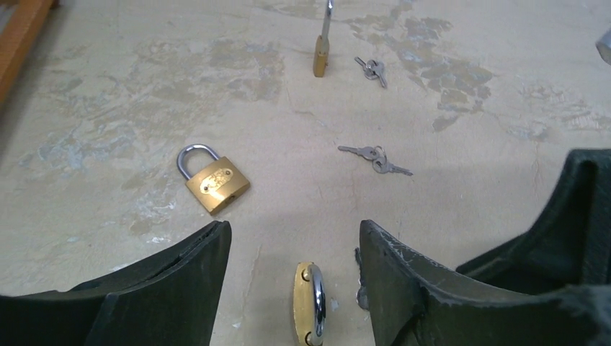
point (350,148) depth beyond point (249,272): 5.4 centimetres
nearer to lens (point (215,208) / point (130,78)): Point (215,208)
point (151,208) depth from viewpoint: 22.6 centimetres
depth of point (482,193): 26.1 centimetres
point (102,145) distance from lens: 24.6 centimetres
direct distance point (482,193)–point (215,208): 21.8 centimetres
